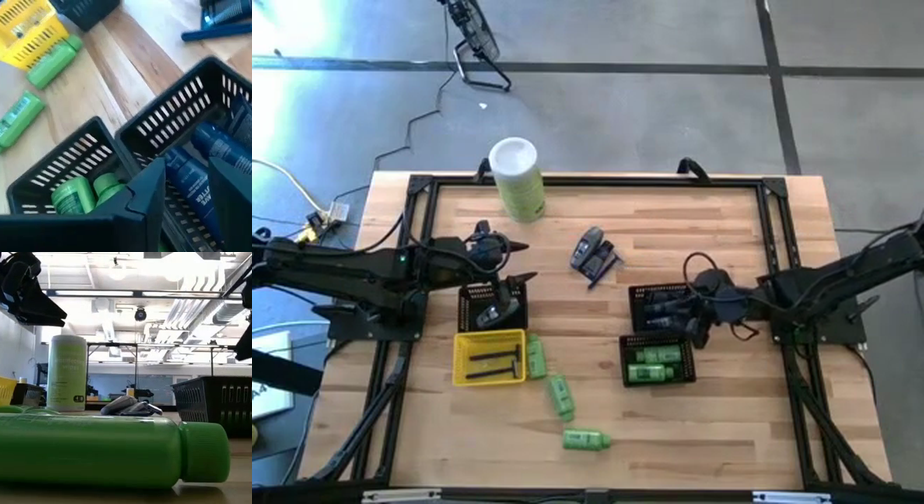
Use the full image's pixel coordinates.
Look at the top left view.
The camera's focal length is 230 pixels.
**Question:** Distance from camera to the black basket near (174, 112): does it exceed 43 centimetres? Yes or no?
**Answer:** no

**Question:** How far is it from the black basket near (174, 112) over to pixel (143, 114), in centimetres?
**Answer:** About 3.2 centimetres.

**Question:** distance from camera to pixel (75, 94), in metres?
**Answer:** Maybe 0.336 metres.

